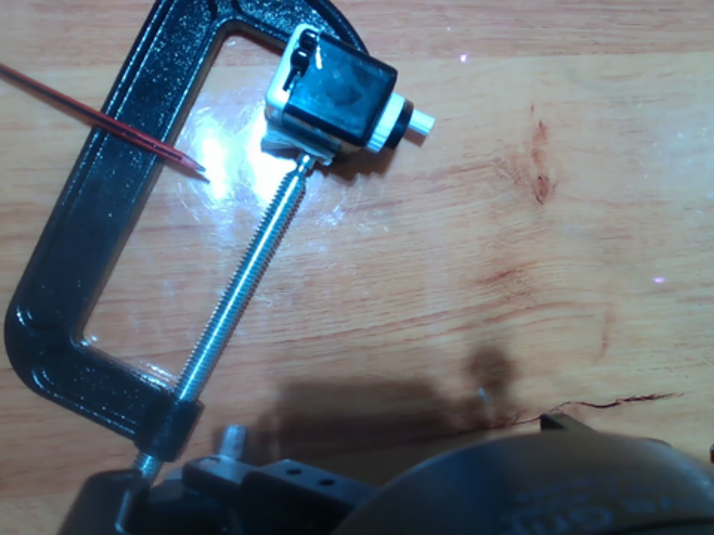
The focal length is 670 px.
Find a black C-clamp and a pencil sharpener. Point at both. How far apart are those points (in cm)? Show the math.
Black C-clamp: pixel (106, 391), depth ~ 41.6 cm
Pencil sharpener: pixel (338, 112), depth ~ 34.2 cm
Difference across the image ~ 20.7 cm
Depth difference = 41.6 - 34.2 = 7.4 cm
Distance = sqrt(difference across the image**2 + depth difference**2) = sqrt(20.7**2 + 7.4**2) = 22.0 cm
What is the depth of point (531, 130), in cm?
42.4
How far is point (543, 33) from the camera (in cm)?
42.2
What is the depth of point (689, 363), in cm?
43.0
